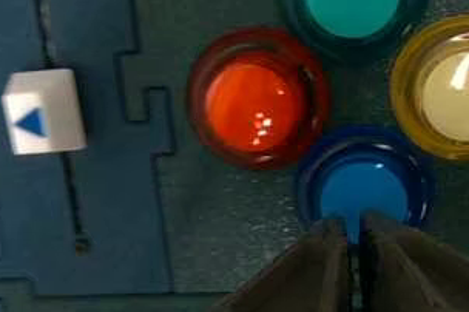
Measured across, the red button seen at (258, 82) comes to 3.1 cm.
